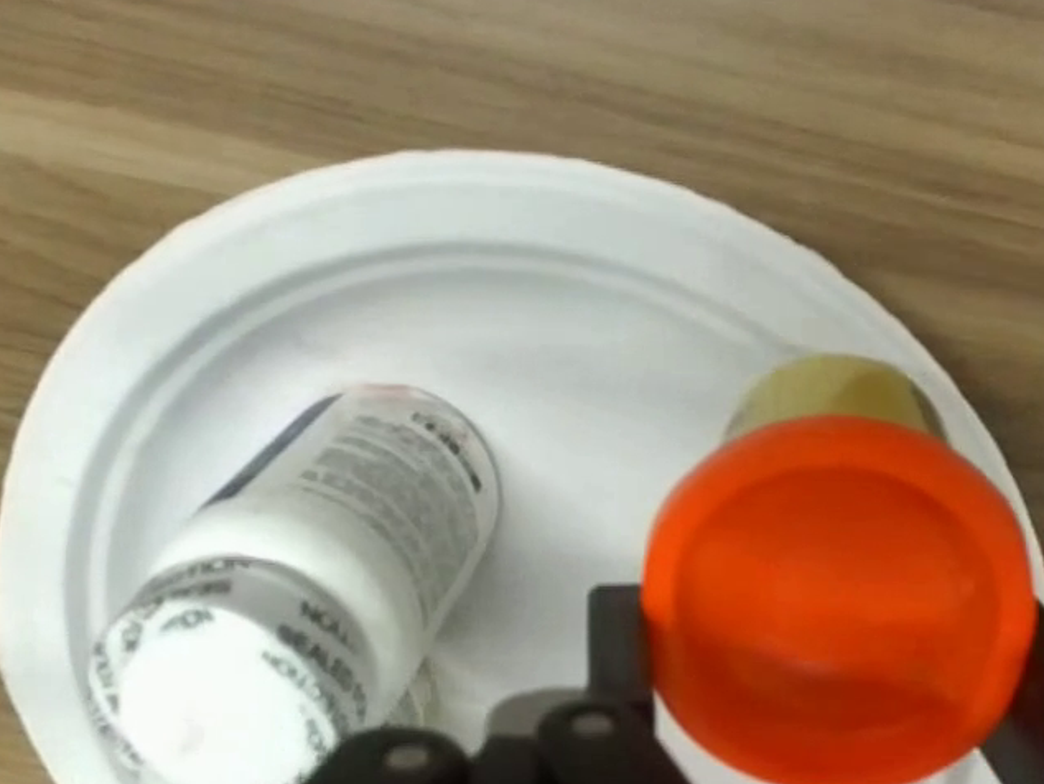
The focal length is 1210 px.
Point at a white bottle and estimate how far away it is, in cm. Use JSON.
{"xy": [257, 656], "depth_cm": 17.3}
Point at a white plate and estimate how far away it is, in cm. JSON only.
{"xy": [535, 285], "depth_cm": 22.3}
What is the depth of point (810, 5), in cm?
20.7
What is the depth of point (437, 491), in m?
0.219
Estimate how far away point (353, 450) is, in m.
0.211
